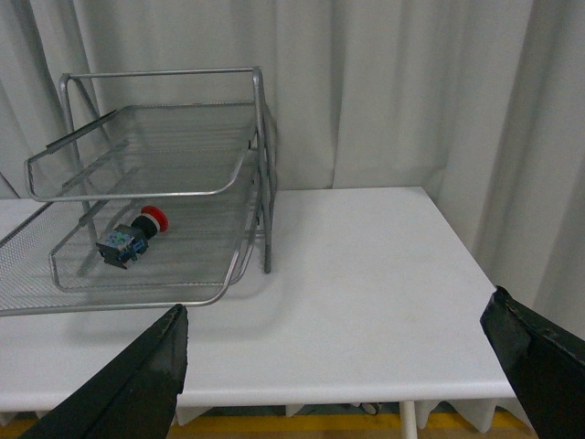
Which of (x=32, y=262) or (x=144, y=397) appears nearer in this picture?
(x=144, y=397)

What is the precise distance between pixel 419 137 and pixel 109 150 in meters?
0.564

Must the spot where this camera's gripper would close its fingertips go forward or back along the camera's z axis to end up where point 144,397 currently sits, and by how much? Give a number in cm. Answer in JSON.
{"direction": "back", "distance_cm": 2.5}

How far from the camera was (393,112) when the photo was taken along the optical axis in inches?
26.48

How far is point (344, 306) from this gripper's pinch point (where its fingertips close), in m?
0.386

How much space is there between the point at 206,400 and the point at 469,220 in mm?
567

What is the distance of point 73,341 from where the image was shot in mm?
431

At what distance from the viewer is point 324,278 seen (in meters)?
0.521

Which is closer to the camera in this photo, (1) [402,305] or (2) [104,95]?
(1) [402,305]

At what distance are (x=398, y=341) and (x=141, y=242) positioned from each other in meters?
0.315

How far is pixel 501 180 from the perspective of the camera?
2.378 feet

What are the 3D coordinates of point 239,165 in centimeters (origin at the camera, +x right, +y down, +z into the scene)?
(-6.1, -6.8, 41.8)

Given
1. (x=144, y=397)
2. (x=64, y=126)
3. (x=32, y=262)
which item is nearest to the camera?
(x=144, y=397)

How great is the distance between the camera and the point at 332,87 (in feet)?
2.124

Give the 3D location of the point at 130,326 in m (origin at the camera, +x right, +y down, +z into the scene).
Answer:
(-0.201, 0.127, 0.448)

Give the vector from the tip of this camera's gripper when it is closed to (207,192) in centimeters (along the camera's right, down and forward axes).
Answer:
(-10.4, -5.8, 30.6)

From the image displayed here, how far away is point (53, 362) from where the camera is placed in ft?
1.335

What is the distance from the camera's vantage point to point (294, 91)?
0.633m

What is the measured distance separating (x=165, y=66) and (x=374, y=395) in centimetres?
57.8

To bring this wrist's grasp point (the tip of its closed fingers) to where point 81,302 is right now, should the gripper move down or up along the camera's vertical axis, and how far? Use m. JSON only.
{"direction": "down", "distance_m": 0.053}

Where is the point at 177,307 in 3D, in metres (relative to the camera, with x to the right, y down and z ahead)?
(-0.030, 0.022, 0.095)

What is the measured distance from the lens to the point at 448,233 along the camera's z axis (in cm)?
61.5

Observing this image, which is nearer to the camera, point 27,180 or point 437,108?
point 27,180

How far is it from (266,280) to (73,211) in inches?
11.18

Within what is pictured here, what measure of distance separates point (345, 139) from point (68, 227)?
0.479m

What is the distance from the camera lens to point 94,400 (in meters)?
0.066

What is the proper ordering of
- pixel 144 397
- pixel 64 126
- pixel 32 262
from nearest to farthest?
pixel 144 397 < pixel 32 262 < pixel 64 126
